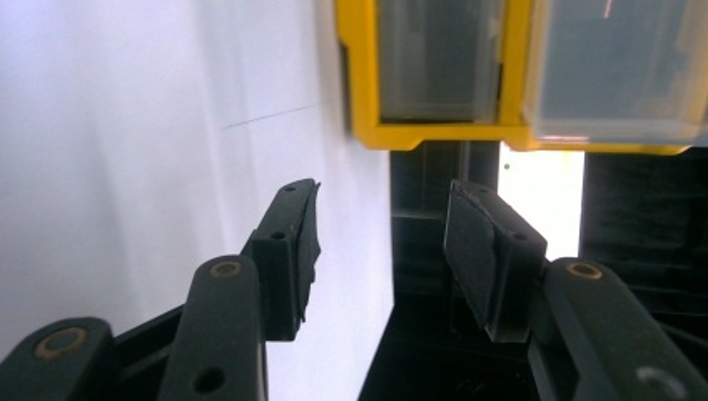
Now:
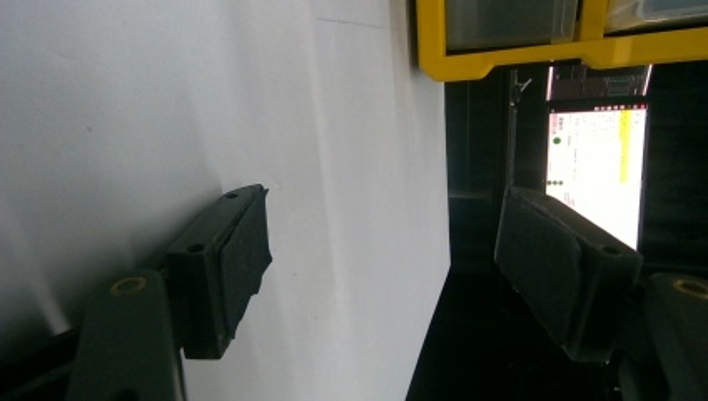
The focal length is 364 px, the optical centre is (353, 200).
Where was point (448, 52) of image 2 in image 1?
[381, 121]
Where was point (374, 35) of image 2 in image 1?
[299, 117]
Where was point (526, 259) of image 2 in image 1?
on the gripper
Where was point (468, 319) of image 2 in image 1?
[420, 339]
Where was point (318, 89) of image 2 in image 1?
[224, 196]
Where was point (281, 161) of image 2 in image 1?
[173, 285]
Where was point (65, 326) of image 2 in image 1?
on the gripper
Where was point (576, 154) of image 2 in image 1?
[525, 178]
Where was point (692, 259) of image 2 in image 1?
[624, 278]
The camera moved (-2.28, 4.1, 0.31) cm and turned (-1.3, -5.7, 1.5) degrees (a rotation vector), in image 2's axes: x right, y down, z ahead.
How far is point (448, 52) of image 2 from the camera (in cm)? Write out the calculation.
Same point in image 1: (381, 121)
Lens distortion: small
With the camera's turn undone = (381, 121) rotated by (1.3, 5.7, -1.5) degrees = (416, 110)
Shift in y = 110 - 52 = 58 px
Pixels from centre = 110 - 200 = -90 px
Depth = (focal length · move down - pixels from centre · move ahead) / shift = (364 · 4.1 - (-90) · 0.31) / 58 = (1492.4 - (-27.9)) / 58 = 1520.3 / 58 = 26.2 cm
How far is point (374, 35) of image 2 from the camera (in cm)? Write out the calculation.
Same point in image 1: (299, 117)
Lens distortion: small
With the camera's turn undone = (299, 117) rotated by (1.3, 5.7, -1.5) degrees = (333, 110)
Shift in y = 110 - 35 = 75 px
Pixels from centre = 110 - 200 = -90 px
Depth = (focal length · move down - pixels from centre · move ahead) / shift = (364 · 4.1 - (-90) · 0.31) / 75 = (1492.4 - (-27.9)) / 75 = 1520.3 / 75 = 20.3 cm
